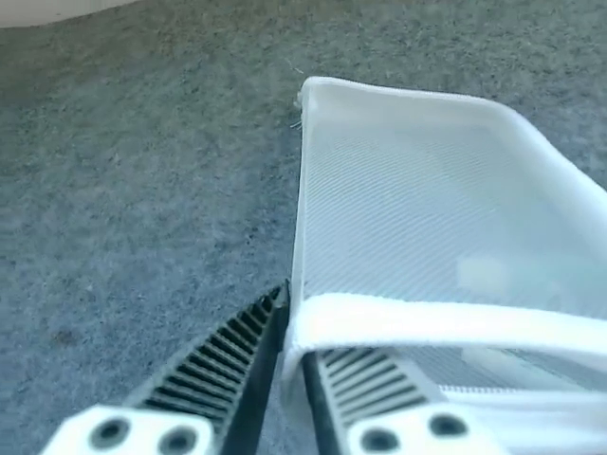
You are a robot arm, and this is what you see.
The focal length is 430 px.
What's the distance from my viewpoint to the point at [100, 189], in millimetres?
319 mm

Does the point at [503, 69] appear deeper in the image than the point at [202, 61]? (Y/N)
N

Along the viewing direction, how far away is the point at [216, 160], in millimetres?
309 mm

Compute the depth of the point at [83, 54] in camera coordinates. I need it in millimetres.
418 mm

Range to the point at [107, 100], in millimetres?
372 mm

